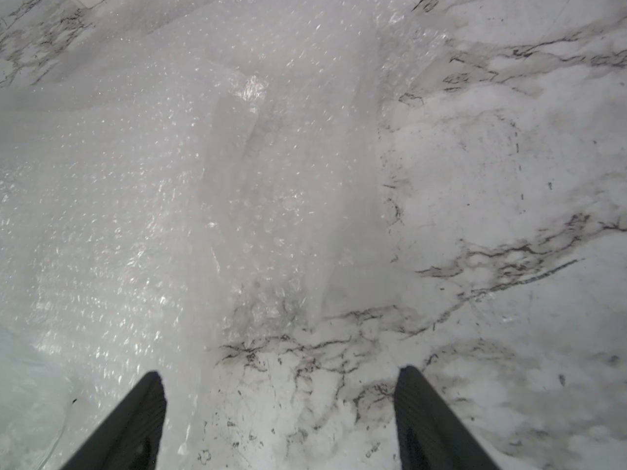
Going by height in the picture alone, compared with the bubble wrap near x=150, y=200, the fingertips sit lower.
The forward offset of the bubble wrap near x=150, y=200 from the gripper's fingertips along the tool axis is 171 millimetres.
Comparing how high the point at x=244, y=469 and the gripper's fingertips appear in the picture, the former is lower.
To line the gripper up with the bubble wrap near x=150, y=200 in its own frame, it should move 94 millimetres to the left and 23 millimetres down.
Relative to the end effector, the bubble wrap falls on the left.
